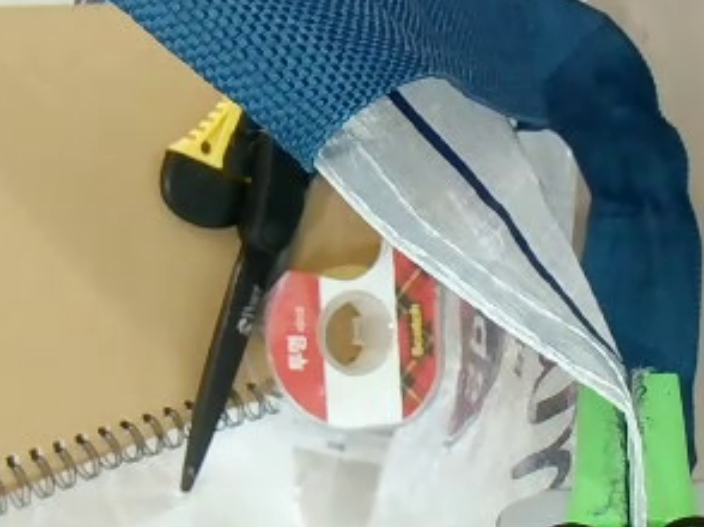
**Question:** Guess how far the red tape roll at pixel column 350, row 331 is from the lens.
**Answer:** Roughly 9.0 inches.

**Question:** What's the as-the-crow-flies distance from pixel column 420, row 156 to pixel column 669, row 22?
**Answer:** Roughly 5.3 inches.

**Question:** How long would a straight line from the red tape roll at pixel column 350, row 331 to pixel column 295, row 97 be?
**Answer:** Roughly 4.9 inches.

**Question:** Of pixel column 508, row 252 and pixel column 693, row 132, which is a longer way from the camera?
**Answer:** Pixel column 693, row 132.

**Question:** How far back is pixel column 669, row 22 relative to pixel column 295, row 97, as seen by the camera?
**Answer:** Roughly 4.4 inches.

